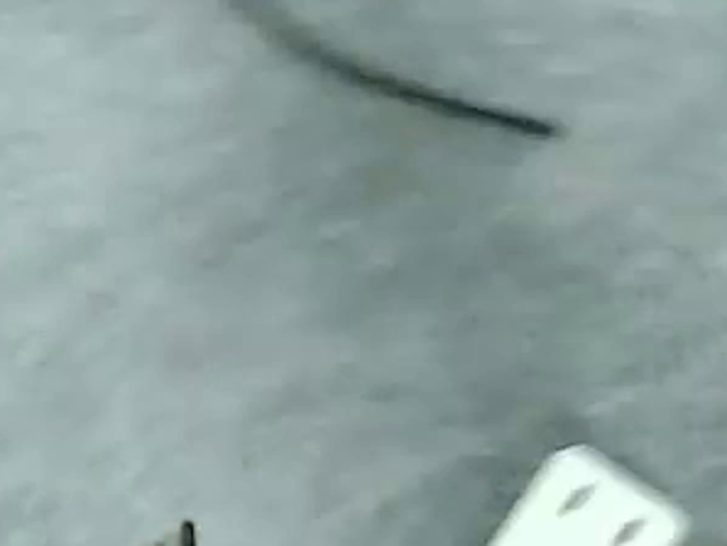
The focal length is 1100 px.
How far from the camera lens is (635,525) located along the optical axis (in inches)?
9.21

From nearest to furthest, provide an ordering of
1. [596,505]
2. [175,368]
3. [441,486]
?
[596,505] < [441,486] < [175,368]

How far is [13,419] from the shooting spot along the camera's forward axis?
29.0cm

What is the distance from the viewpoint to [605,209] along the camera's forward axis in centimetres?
26.5

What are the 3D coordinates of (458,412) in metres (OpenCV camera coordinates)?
(0.023, 0.033, 0.263)

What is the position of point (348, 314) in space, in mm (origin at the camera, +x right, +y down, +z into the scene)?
(-4, 10, 274)

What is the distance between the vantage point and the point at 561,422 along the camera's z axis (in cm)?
25.7

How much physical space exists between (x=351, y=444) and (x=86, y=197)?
10.0 centimetres

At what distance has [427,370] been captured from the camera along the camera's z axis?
0.266 metres

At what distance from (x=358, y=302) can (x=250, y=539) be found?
0.212 ft

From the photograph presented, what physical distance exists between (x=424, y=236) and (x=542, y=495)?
0.235 feet

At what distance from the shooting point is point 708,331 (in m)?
0.254

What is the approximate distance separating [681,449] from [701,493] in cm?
1.1

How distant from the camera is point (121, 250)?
11.49 inches

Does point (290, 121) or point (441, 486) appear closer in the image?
point (441, 486)

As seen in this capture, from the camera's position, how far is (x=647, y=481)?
0.250 m

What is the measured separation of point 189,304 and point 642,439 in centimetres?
11.7

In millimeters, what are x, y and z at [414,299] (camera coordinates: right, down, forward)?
(13, 7, 271)

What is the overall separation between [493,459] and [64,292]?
12.2cm

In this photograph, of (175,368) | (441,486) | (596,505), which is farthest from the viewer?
(175,368)

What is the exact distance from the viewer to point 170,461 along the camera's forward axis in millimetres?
277

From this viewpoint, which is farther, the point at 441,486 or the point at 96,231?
the point at 96,231

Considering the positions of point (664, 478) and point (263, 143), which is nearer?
point (664, 478)
